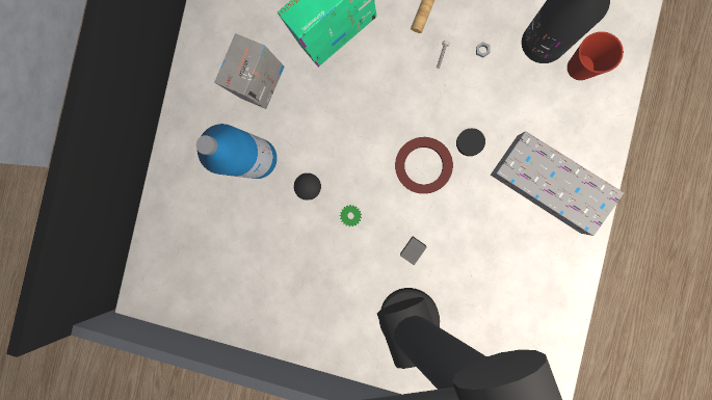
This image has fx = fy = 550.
The box at column 249, row 71 lies at roughly 1002 millimeters from the camera.
From the viewpoint of this photo, pixel column 660, row 123 is 1888 millimeters away.
Between pixel column 603, row 198 and pixel column 544, row 392, the one lying at greater depth is pixel column 603, row 198.
The real-world distance between the cup at column 596, row 56 and the box at column 249, row 71 is approximately 663 millimeters.
The range from the camera to the cup at column 596, row 56 is 1086 millimeters.
Pixel column 585, row 50 is at a depth of 1082 millimeters.
Of the two, pixel column 446, row 175 and pixel column 474, row 352, the one nearest the camera is pixel column 474, row 352.
